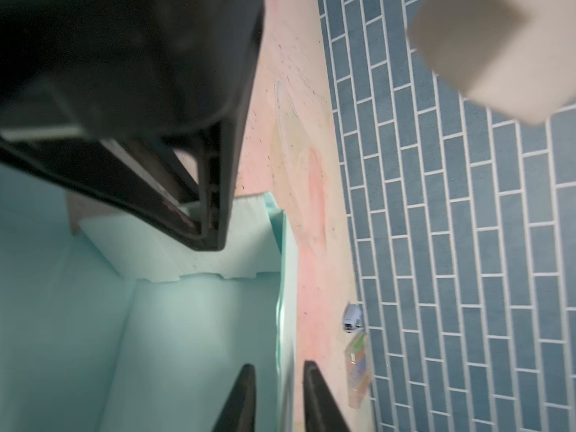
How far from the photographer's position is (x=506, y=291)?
0.55 meters

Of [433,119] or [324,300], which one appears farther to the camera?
[433,119]

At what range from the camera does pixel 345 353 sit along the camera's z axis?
0.50 meters

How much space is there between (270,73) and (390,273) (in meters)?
0.51

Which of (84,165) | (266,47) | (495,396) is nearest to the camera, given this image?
(84,165)

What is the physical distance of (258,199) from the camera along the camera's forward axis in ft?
0.38

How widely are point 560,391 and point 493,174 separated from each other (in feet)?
1.40

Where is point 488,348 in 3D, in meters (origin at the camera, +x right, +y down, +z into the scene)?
(0.435, 0.270, 0.565)

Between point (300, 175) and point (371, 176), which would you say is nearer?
point (300, 175)

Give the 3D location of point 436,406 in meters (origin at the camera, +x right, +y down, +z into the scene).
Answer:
(0.360, 0.433, 0.618)

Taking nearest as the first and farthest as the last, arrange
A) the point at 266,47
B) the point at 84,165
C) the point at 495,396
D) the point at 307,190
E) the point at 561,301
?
the point at 84,165 < the point at 266,47 < the point at 307,190 < the point at 561,301 < the point at 495,396

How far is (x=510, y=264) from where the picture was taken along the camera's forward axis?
54.0cm

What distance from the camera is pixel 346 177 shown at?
2.213 ft

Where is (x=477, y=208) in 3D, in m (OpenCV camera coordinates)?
(0.396, -0.014, 0.559)

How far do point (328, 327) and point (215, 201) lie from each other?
41.6 cm

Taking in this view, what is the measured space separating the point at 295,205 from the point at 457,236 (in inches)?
16.20

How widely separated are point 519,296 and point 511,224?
139mm

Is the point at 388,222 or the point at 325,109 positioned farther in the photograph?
the point at 388,222

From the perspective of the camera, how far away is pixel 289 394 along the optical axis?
3.69 inches

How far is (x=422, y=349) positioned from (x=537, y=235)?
32.7cm

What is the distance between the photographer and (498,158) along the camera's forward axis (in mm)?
539

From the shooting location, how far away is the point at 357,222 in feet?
2.20

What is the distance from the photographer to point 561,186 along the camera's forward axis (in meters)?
0.50
